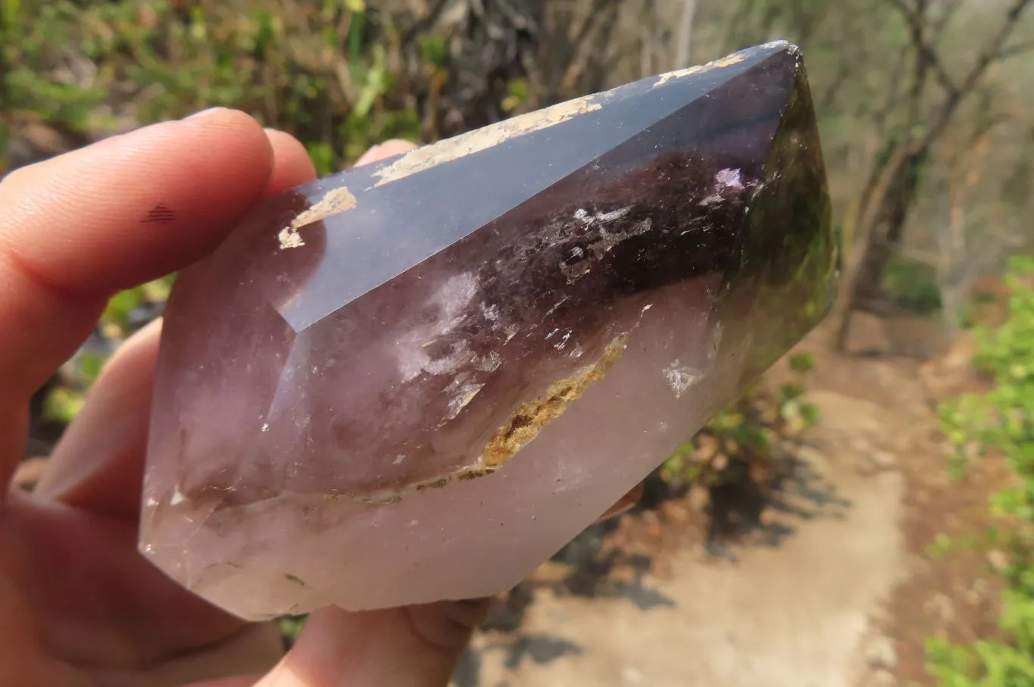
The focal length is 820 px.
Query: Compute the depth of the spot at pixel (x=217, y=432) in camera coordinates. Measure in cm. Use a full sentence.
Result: As far as I can tell, the spot at pixel (x=217, y=432) is 10.2 centimeters from the camera.
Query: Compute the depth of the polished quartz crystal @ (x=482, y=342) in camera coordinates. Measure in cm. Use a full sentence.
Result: As far as I can tell, the polished quartz crystal @ (x=482, y=342) is 9.7 centimeters from the camera.
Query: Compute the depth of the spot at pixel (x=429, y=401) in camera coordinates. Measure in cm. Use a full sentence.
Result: As far as I can tell, the spot at pixel (x=429, y=401) is 9.7 centimeters from the camera.
